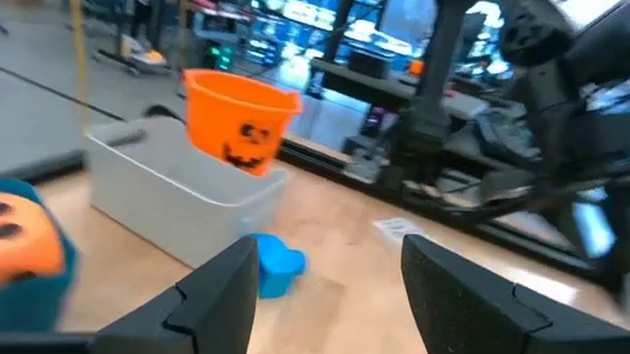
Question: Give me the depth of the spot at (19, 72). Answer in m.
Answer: 3.005 m

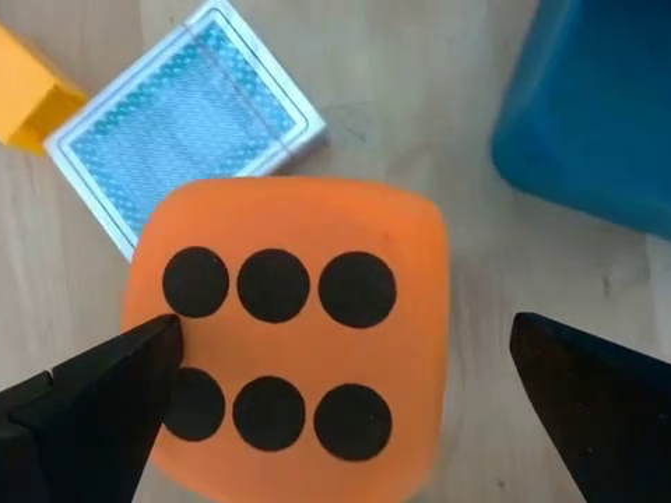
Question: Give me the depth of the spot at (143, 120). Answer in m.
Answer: 0.147 m

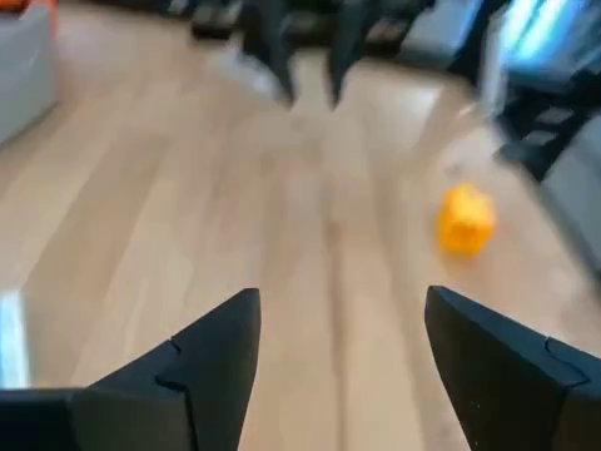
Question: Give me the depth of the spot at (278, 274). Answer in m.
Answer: 0.286 m

